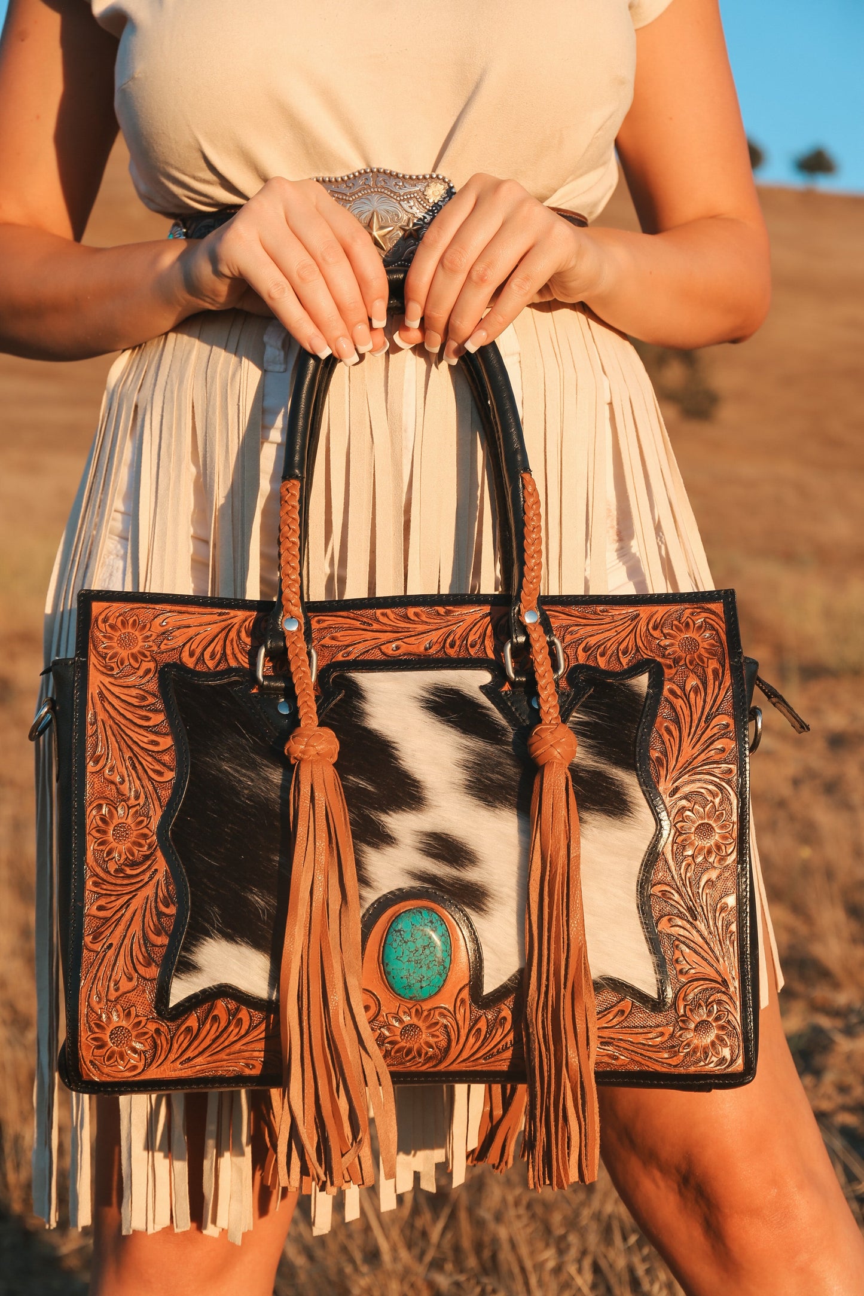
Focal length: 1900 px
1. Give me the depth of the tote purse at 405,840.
That's 106.3 cm.
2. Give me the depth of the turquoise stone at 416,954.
That's 104.8 cm.
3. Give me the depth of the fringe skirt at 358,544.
That's 115.3 cm.
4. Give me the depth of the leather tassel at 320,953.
That's 103.9 cm.
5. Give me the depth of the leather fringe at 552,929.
That's 103.5 cm.
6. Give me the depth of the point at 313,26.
That's 110.7 cm.
